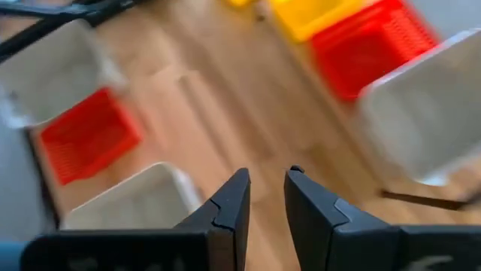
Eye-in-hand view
**need to line up on the yellow basket at 306,16, how much each way
No need to be exact.**
Adjust 10 centimetres right and 10 centimetres up.

**Say whether the white basket at 149,202 is left of the gripper. Return a boolean.**
true

**Tell me the distance between the camera and the yellow basket at 306,16. No need to be exact.**
I'd estimate 44 centimetres.

**Need depth of the white basket at 149,202 from the camera. No need to be exact.**
It's 44 centimetres away.

